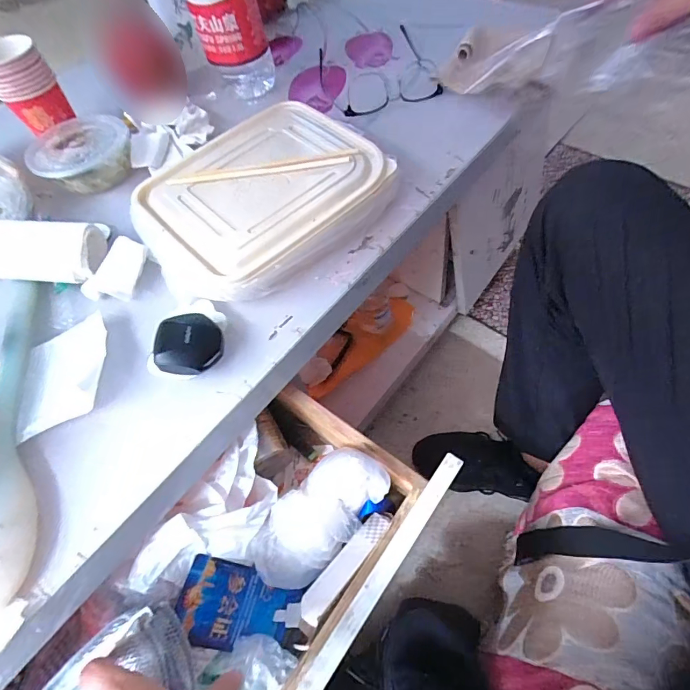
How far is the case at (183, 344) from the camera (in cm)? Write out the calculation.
Endpoints: (152, 345), (223, 345)
Physical span ≈ 6.1 cm
Span in pixels = 223 − 152 = 71 px
Focal length ≈ 430 px
Distance = focal length × physical span / span in pixels = 430 × 6.1 / 71 = 36.9 cm
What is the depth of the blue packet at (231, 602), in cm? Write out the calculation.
Endpoints: (176, 602), (300, 601)
Physical span ≈ 11.4 cm
Span in pixels = √((300 − 176)² + (602 − 601)²) = 124 px
Distance = focal length × physical span / span in pixels = 430 × 11.4 / 124 = 39.5 cm
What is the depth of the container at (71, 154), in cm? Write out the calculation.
Endpoints: (24, 154), (130, 154)
Physical span ≈ 12.7 cm
Span in pixels = 130 − 24 = 106 px
Distance = focal length × physical span / span in pixels = 430 × 12.7 / 106 = 51.5 cm
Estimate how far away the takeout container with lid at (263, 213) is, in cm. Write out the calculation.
Endpoints: (168, 286), (387, 154)
Physical span ≈ 26.5 cm
Span in pixels = √((387 − 168)² + (286 − 154)²) = 256 px
Distance = focal length × physical span / span in pixels = 430 × 26.5 / 256 = 44.5 cm
